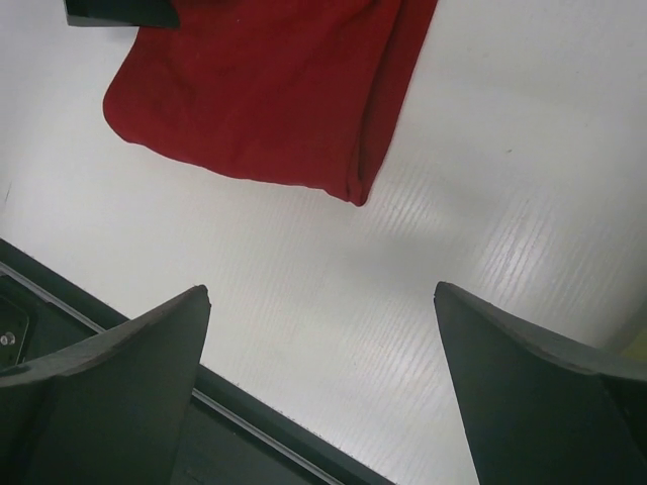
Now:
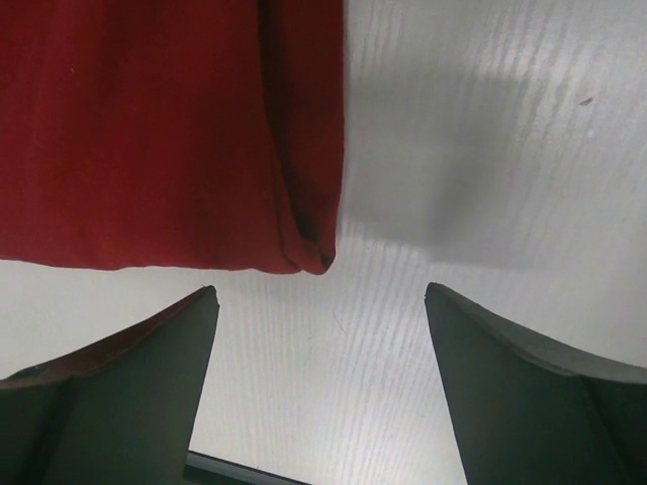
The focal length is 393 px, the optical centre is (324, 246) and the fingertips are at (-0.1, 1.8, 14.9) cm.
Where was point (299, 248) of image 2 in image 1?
[354, 183]
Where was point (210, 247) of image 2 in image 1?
[307, 167]
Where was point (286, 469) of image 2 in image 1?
[262, 389]
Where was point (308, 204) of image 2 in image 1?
[365, 164]
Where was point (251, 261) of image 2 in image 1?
[326, 183]
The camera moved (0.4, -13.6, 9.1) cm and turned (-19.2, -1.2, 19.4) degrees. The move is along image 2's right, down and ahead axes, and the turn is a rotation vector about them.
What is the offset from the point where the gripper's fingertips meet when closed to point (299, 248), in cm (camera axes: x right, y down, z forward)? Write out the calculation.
Same point in image 1: (354, 183)
Lens distortion: small
With the camera's turn undone = (354, 183) rotated by (19.2, 1.2, -19.4) degrees = (317, 28)
Parallax in y = 28 − 248 = -220 px
Pixels from centre = 28 − 246 = -218 px
Depth = (focal length × move down − pixels from centre × move ahead) ÷ parallax = (393 × (-13.6) − (-218) × 9.1) ÷ (-220) = (-5344.8 − (-1983.8)) ÷ (-220) = -3361 ÷ (-220) = 15.3 cm
Right of the camera = (x − centre x) × depth ÷ focal length = (299 − 324) × 15.3 ÷ 393 = -1.0 cm
Down from the camera = (y − centre y) × depth ÷ focal length = (248 − 246) × 15.3 ÷ 393 = 0.1 cm
From the fingertips = (right, down, depth) − fingertips = (-1.0, 0.1, 15.3) − (-0.1, 1.8, 14.9) = (-0.9, -1.7, 0.4) cm
Is that point where the fingertips would close? no
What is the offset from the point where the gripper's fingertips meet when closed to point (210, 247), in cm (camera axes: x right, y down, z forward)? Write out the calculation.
Same point in image 1: (307, 167)
Lens distortion: small
With the camera's turn undone = (307, 167) rotated by (19.2, 1.2, -19.4) degrees = (261, 28)
Parallax in y = 28 − 247 = -219 px
Pixels from centre = 28 − 246 = -218 px
Depth = (focal length × move down − pixels from centre × move ahead) ÷ parallax = (393 × (-13.6) − (-218) × 9.1) ÷ (-219) = (-5344.8 − (-1983.8)) ÷ (-219) = -3361 ÷ (-219) = 15.3 cm
Right of the camera = (x − centre x) × depth ÷ focal length = (210 − 324) × 15.3 ÷ 393 = -4.4 cm
Down from the camera = (y − centre y) × depth ÷ focal length = (247 − 246) × 15.3 ÷ 393 = 0.0 cm
From the fingertips = (right, down, depth) − fingertips = (-4.4, 0.0, 15.3) − (-0.1, 1.8, 14.9) = (-4.3, -1.8, 0.4) cm
Is that point where the fingertips would close? no
